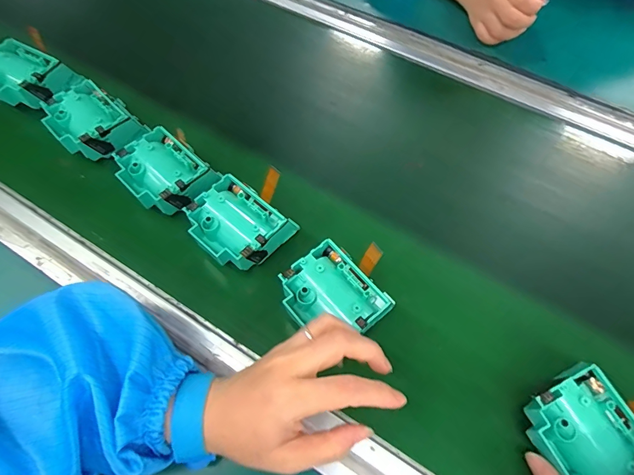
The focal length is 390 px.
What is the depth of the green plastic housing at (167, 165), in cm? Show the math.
Endpoints: (132, 141), (190, 203)
Physical size: about 8.1 cm
Size in pixels = sqrt((190 - 132)^2 + (203 - 141)^2) = 85 px
Distance = focal length * physical size / size in pixels = 390 * 8.1 / 85 = 37.2 cm
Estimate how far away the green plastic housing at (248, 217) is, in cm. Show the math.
Endpoints: (204, 191), (269, 256)
Physical size: about 8.2 cm
Size in pixels = sqrt((269 - 204)^2 + (256 - 191)^2) = 92 px
Distance = focal length * physical size / size in pixels = 390 * 8.2 / 92 = 34.8 cm
